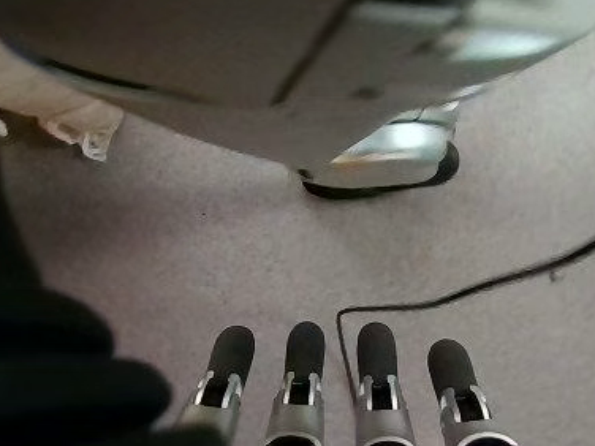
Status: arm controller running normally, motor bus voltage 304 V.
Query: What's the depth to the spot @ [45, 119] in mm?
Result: 644
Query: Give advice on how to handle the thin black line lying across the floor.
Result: Lift it gently without yanking it, in case it is connected to something.
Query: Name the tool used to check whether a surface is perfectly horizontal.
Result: A spirit level
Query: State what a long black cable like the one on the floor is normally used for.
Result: It is normally used to carry power or data between devices.
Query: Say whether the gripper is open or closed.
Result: Open, fingers extended
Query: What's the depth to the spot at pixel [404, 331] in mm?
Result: 650
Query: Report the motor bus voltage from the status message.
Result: The motor bus voltage is 304 V.
